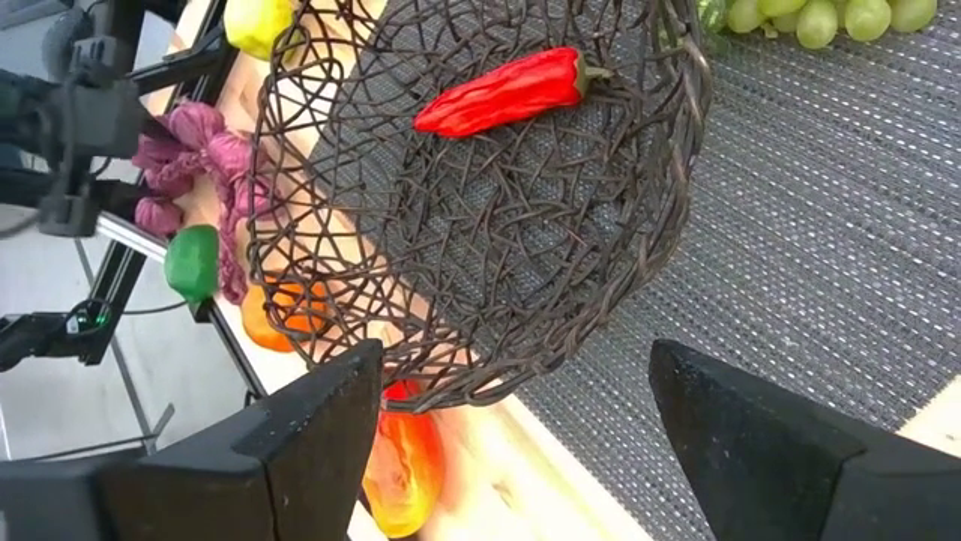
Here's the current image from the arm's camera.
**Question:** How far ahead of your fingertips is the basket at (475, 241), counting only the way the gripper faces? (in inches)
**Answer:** 10.2 in

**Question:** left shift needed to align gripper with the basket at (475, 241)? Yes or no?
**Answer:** yes

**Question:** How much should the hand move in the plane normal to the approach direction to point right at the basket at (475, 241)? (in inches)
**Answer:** left by 0.4 in / down by 2.0 in

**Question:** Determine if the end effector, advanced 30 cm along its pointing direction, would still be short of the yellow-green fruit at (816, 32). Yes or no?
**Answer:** no

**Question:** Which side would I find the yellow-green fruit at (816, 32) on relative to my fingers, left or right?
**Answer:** right

